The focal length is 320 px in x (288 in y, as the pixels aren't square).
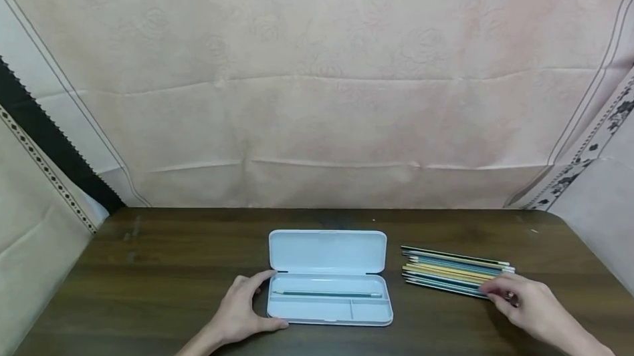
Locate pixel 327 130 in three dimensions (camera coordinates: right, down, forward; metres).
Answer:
(0.018, -0.091, 0.552)

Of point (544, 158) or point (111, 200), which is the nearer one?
point (544, 158)

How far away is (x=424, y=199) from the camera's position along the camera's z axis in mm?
714

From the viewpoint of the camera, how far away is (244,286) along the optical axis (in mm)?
524

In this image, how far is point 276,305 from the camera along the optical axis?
0.54 metres

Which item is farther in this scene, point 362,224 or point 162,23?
point 362,224

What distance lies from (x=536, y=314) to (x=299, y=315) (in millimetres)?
325

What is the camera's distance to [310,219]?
2.349ft

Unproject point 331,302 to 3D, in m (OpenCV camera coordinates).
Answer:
(0.022, 0.230, 0.547)

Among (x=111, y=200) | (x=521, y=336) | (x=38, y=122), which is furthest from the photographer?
(x=111, y=200)

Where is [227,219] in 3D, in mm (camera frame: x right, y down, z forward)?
(-201, 103, 701)

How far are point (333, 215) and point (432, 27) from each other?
1.496ft

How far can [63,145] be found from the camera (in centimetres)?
52.2

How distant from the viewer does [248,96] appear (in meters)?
0.51

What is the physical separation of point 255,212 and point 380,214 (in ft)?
0.93

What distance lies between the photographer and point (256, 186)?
0.68 m

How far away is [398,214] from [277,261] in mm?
310

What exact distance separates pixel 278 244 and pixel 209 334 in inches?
7.53

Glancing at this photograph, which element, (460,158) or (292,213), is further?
(292,213)

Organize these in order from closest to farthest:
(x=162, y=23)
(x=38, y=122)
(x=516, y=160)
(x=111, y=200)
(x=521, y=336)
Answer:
1. (x=162, y=23)
2. (x=38, y=122)
3. (x=521, y=336)
4. (x=516, y=160)
5. (x=111, y=200)

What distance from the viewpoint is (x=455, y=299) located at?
1.883 ft

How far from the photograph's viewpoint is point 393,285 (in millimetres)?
590

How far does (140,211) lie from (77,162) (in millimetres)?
205
